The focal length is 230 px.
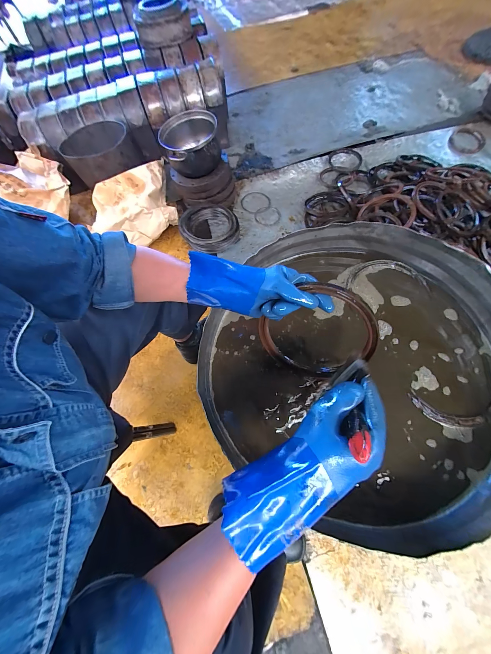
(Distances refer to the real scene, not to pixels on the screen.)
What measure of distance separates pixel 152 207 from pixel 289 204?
1.860 ft

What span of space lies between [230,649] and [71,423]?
0.914 feet

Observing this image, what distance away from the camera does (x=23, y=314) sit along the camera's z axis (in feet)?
0.725

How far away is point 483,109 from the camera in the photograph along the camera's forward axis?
1.208 meters

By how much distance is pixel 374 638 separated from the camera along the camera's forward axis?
507mm

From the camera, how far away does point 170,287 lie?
0.347 meters

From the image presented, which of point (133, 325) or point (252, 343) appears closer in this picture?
point (133, 325)

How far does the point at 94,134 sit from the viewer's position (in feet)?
3.312

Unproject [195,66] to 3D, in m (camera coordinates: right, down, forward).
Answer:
(-0.220, -1.146, 1.005)

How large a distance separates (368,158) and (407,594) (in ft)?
5.021

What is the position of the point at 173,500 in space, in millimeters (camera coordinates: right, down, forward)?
(-205, 493, 649)

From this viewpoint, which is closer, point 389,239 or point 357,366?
point 357,366

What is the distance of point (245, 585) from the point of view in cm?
21.9

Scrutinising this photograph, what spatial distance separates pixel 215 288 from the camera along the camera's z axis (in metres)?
0.342

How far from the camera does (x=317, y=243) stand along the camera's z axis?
1.744ft

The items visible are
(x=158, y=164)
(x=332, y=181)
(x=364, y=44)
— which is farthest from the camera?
(x=364, y=44)

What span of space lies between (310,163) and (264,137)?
32.4cm

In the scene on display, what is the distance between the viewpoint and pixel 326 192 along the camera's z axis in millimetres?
970

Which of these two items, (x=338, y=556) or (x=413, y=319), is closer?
(x=413, y=319)

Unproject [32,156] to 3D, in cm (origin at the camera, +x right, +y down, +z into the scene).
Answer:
(-91.6, -73.5, 98.5)

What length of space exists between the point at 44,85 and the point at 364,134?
1673mm

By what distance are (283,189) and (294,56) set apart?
46.95 inches

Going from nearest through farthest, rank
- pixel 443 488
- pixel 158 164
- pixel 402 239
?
1. pixel 443 488
2. pixel 402 239
3. pixel 158 164
